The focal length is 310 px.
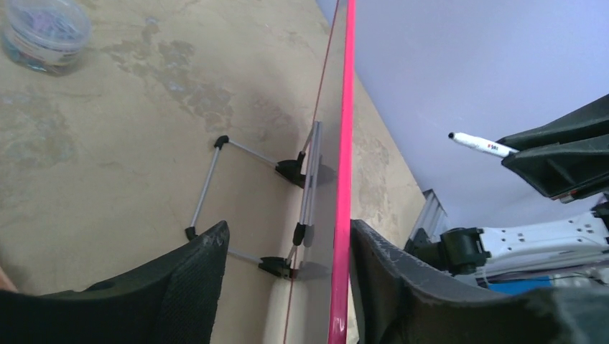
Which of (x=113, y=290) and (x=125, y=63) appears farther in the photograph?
(x=125, y=63)

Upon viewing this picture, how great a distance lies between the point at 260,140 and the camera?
0.49m

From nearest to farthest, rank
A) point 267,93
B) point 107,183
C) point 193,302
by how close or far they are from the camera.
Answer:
point 193,302, point 107,183, point 267,93

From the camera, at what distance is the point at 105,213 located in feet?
0.97

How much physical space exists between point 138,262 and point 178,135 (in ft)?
0.52

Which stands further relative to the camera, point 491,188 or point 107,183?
point 491,188

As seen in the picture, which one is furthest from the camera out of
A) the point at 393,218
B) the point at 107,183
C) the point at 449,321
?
the point at 393,218

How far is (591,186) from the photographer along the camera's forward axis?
26.7 cm

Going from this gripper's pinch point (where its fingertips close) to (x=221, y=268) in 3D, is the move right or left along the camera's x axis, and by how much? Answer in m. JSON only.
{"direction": "left", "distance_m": 0.029}

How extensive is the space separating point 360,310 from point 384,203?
59.5 centimetres

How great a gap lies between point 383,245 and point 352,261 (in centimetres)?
3.0

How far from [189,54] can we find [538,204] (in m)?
0.88

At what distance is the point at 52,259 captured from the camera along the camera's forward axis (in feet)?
0.84

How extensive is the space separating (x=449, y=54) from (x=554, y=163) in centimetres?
60.8

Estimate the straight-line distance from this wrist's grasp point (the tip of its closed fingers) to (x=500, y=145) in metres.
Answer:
0.20

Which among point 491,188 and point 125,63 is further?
point 491,188

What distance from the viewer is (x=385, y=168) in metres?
0.77

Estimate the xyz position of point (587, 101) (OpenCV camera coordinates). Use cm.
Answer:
(60.9, -16.2, 66.9)

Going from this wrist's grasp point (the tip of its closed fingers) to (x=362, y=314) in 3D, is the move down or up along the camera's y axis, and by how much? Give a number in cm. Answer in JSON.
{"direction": "down", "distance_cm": 3.1}

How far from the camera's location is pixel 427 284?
0.243 ft

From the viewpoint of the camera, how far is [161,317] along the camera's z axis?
3.05 inches

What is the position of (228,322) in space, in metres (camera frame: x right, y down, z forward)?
(-0.089, 0.165, 0.341)

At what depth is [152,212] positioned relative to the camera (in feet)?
1.07

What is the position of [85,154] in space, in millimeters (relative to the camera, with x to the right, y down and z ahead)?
(-220, -20, 301)

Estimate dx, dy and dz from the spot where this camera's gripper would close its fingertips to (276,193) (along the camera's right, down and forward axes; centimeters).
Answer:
(-4.1, 0.2, 32.2)

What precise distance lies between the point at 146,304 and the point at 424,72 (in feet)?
2.85

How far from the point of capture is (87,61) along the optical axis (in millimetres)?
335
